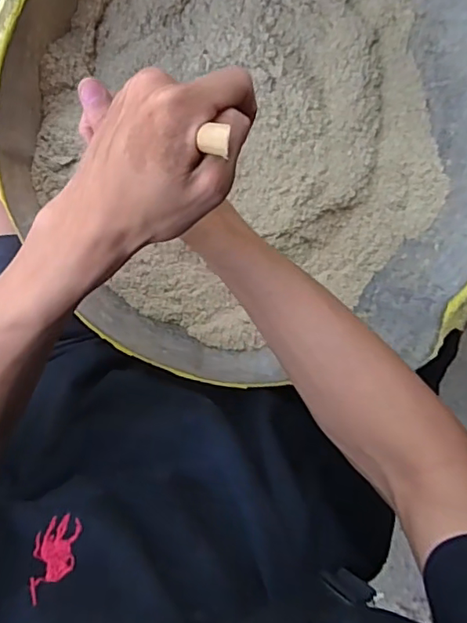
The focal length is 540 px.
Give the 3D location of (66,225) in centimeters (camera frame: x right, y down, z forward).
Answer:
(-9.4, -4.9, 28.0)

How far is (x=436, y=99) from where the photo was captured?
53.8cm

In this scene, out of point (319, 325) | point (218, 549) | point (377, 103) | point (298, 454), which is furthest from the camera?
point (377, 103)

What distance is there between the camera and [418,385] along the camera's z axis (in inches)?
14.47

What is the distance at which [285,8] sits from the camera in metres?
0.513

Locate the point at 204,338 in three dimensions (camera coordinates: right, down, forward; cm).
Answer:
(-3.3, 2.1, 52.0)

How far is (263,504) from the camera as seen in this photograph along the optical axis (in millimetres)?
354

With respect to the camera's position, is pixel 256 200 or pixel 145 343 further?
pixel 256 200

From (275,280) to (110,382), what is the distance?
0.173 m

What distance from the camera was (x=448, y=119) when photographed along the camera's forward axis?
530mm

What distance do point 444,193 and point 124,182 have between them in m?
0.372

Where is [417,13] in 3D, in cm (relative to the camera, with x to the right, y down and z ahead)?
(16.6, -28.2, 51.0)

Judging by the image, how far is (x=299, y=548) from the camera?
350 millimetres

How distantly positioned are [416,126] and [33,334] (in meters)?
0.424

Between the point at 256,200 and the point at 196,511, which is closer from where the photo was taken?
the point at 196,511

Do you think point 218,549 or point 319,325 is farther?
point 319,325

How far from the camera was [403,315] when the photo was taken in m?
0.499

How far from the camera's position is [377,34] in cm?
52.8

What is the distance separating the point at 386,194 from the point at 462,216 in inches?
2.80

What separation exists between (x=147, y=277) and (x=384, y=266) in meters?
0.230

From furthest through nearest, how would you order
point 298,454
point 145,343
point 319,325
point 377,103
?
point 377,103
point 145,343
point 298,454
point 319,325

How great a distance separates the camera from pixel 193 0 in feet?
1.634

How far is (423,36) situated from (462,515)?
417 mm
